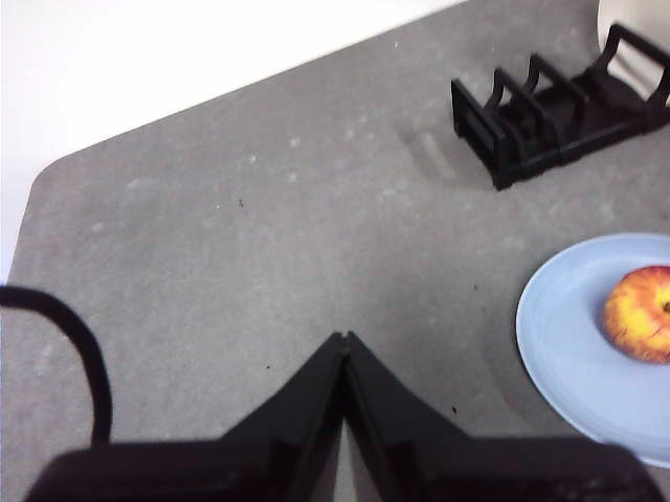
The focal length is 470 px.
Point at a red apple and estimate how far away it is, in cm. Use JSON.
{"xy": [639, 313], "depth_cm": 35.4}
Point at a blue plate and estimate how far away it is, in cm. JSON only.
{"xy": [571, 345], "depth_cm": 40.1}
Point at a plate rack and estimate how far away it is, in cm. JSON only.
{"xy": [544, 116], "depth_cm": 47.7}
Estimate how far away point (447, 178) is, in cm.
55.7
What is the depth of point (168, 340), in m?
0.52
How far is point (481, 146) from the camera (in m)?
0.54
